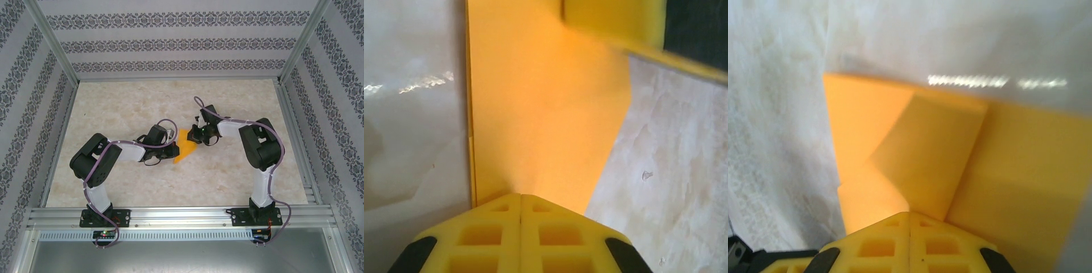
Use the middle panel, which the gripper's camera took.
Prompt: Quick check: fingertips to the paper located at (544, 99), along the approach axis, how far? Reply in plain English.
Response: Looking down the gripper's axis, the fingertips are behind the paper located at (544, 99) by 0.024 m.

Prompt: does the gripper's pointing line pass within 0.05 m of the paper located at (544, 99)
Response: Yes.

